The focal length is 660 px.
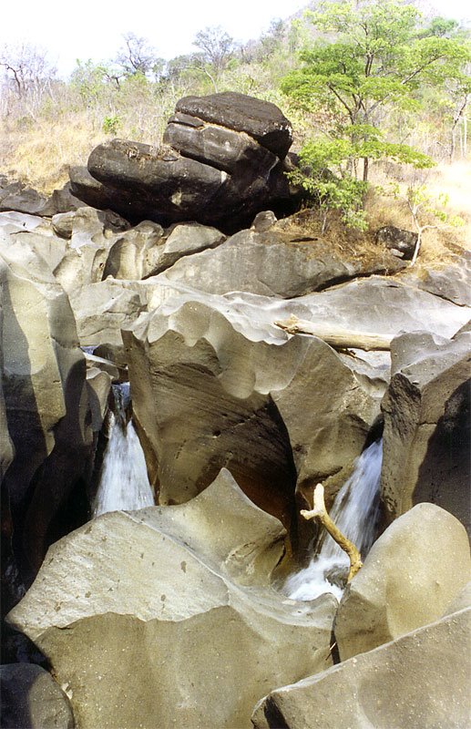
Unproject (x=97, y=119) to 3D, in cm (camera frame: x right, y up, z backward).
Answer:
(-448, 797, -2147)

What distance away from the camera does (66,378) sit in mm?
4520

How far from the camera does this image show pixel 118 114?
855 inches

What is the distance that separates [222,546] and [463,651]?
1.91m

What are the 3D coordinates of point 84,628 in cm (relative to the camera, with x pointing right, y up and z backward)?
(-76, -133, -331)

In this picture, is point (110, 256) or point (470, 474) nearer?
point (470, 474)

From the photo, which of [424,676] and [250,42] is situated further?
[250,42]

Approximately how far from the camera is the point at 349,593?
3.32 meters

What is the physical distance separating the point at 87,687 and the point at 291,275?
10420mm

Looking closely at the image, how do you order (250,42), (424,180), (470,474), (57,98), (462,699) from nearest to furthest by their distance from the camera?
(462,699)
(470,474)
(424,180)
(57,98)
(250,42)

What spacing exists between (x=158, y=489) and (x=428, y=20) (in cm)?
1341

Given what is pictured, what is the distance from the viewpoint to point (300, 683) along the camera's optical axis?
265 cm

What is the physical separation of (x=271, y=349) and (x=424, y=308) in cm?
761

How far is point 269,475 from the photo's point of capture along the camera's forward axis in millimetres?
5656

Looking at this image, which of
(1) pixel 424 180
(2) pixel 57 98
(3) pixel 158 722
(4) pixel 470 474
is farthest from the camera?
(2) pixel 57 98

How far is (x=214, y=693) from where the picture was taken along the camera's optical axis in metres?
3.21

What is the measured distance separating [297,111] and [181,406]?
12.9m

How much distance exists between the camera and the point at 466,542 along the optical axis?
11.5 feet

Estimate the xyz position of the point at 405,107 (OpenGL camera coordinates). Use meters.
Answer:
(3.75, 5.65, -14.52)

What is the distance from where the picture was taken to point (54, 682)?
3176 millimetres

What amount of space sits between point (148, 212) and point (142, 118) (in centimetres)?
811

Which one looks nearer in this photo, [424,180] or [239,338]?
[239,338]

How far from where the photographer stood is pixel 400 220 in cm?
1526
